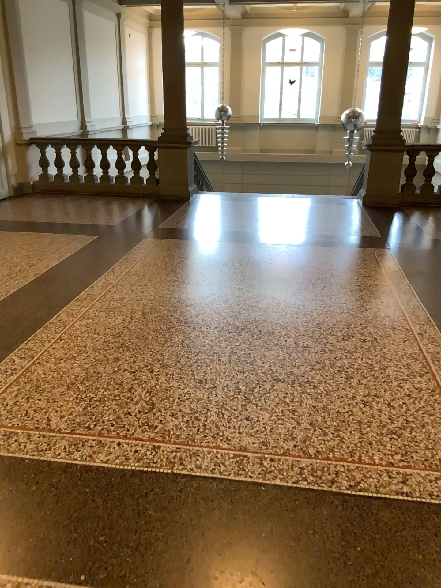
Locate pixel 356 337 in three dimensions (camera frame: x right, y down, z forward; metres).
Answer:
(0.92, 0.34, 3.29)

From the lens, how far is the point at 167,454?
85.4 inches

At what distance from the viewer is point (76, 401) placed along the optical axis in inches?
101

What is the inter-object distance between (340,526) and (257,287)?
2530 mm

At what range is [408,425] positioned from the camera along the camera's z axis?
238 centimetres

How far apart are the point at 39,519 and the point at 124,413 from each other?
0.70 meters

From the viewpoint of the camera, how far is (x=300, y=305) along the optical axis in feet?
12.5

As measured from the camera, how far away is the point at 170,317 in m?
3.58

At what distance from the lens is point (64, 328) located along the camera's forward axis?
3.39m

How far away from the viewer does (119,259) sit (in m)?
4.80

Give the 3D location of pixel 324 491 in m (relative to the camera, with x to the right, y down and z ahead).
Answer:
(0.42, 0.83, 1.98)

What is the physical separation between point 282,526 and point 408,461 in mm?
690

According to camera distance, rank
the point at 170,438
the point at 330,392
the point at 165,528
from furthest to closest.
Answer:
the point at 330,392 → the point at 170,438 → the point at 165,528

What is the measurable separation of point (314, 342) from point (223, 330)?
0.63 m

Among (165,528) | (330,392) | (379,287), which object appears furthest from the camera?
(379,287)

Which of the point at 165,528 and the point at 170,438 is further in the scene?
the point at 170,438

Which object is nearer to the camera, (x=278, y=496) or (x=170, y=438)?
(x=278, y=496)

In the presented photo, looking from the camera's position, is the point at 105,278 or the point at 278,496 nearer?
the point at 278,496

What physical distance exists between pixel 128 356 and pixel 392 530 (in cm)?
177

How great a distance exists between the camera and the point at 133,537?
175cm

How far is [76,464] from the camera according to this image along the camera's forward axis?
2.11m

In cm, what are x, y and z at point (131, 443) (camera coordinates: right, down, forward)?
(-41, 71, 224)

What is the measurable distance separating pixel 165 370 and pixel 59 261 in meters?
2.34
